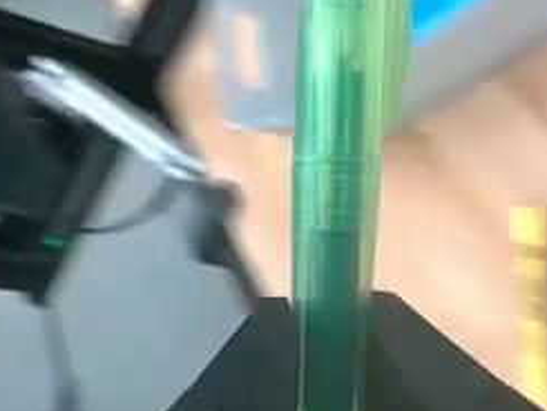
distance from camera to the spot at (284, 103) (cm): 42.4
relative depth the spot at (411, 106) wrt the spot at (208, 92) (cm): -18.4
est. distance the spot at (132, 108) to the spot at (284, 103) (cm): 21.1
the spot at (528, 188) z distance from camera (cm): 33.0
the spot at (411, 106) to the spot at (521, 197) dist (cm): 8.2
